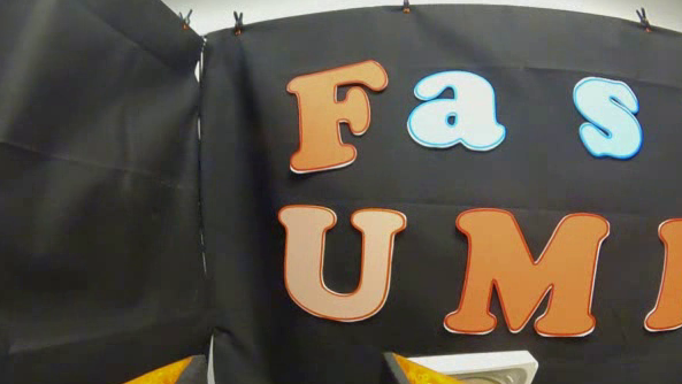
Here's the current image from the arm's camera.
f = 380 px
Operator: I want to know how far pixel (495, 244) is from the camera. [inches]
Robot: 29.4 in
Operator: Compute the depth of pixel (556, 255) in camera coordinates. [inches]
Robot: 27.6 in
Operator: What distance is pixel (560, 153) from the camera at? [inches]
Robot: 29.6 in
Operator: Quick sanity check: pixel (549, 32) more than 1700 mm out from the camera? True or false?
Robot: false
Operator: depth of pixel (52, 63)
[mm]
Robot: 480 mm
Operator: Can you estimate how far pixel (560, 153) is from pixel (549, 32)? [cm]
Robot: 40.7 cm
